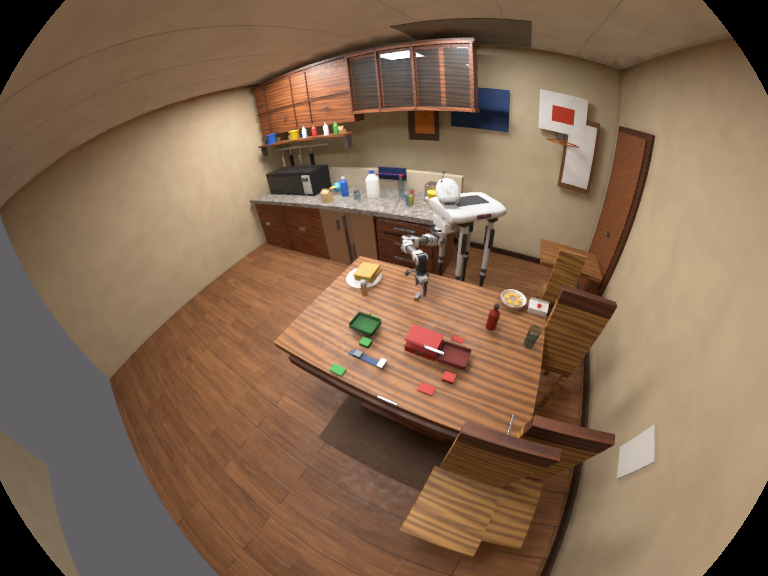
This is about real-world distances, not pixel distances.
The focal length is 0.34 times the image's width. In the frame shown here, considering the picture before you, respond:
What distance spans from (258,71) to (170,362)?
13.471ft

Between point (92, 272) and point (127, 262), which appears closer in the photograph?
point (92, 272)

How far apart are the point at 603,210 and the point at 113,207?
6.248 metres

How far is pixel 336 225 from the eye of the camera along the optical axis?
10.655ft

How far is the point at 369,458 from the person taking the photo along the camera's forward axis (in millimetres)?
1711

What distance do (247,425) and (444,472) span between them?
1805 mm

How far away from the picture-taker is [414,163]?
11.604 feet

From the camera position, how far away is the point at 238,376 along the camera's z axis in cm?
235.6

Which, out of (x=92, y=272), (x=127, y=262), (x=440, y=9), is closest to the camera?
(x=440, y=9)

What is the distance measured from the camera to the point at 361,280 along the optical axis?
1696mm

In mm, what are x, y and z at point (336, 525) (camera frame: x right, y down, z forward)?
(-343, 1713, 1289)

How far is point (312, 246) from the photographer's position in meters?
3.907

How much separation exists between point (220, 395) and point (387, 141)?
4004 millimetres

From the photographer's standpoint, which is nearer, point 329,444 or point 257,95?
point 329,444

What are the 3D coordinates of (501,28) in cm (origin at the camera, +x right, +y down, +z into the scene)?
(108.3, -239.3, 133.8)

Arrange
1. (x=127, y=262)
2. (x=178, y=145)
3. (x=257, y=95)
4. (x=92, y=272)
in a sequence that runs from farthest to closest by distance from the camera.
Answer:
1. (x=257, y=95)
2. (x=178, y=145)
3. (x=127, y=262)
4. (x=92, y=272)

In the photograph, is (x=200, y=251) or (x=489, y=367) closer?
(x=489, y=367)

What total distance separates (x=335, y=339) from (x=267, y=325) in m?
1.840

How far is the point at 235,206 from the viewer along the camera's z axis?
3.818 metres

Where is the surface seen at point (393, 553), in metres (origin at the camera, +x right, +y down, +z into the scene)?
(0.065, 1.824, 1.107)

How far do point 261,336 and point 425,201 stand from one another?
2544 millimetres

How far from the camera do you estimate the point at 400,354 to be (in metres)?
1.367

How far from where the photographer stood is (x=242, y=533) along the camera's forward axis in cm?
114.3
